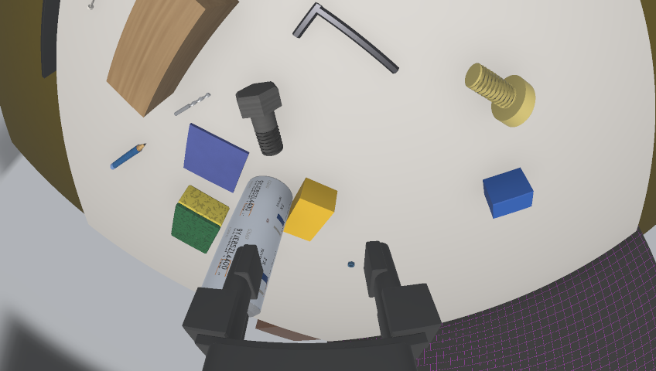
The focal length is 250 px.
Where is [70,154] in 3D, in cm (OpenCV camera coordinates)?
(-48.4, -5.7, 28.6)

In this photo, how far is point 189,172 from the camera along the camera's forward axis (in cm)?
26.9

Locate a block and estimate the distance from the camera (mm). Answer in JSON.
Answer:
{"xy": [310, 209], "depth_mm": 238}

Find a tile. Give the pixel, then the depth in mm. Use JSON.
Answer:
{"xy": [213, 158], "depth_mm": 242}

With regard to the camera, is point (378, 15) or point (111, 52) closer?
point (378, 15)

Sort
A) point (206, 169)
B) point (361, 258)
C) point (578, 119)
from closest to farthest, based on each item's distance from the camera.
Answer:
point (578, 119)
point (206, 169)
point (361, 258)

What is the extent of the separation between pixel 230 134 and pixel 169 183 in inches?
5.70

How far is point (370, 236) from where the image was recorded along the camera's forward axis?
1.004 ft

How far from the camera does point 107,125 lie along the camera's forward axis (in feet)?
0.753

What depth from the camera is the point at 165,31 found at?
0.369ft

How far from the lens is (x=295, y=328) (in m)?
0.747

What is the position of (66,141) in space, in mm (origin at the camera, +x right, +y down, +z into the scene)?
(-461, -77, 263)

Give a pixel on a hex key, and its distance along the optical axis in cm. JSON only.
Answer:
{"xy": [346, 31], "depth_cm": 14.3}

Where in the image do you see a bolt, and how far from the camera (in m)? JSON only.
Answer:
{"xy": [257, 107], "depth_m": 0.165}

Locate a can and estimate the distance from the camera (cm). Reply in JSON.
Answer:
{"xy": [253, 227], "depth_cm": 20.5}

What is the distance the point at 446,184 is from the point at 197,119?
9.95 inches

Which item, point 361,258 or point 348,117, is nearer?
point 348,117

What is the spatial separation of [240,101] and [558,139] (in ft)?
0.940

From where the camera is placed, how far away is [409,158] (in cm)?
21.5

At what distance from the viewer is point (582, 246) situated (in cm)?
27.7

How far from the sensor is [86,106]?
209mm

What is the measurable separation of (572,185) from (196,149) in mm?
437
